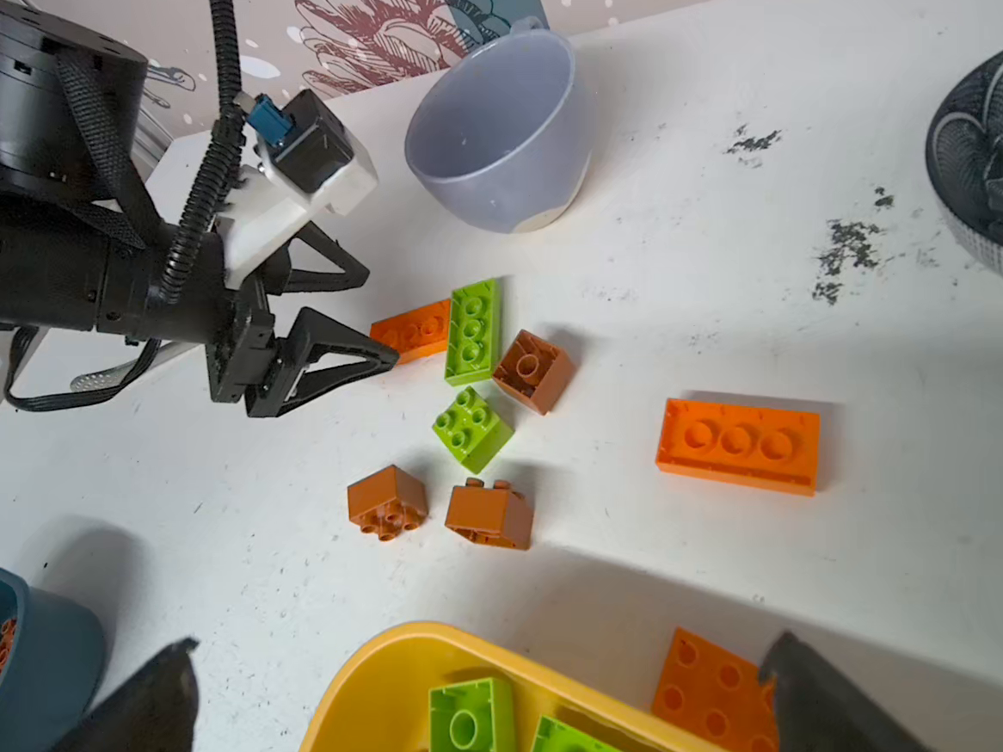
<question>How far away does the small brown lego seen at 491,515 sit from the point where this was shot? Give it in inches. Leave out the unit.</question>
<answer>10.7</answer>
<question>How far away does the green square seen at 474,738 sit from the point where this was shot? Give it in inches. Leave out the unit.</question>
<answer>9.3</answer>
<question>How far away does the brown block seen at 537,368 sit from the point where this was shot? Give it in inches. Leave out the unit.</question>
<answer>12.3</answer>
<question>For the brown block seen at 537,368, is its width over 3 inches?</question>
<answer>No.</answer>
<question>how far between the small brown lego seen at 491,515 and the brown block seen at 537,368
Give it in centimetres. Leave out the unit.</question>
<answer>7.8</answer>
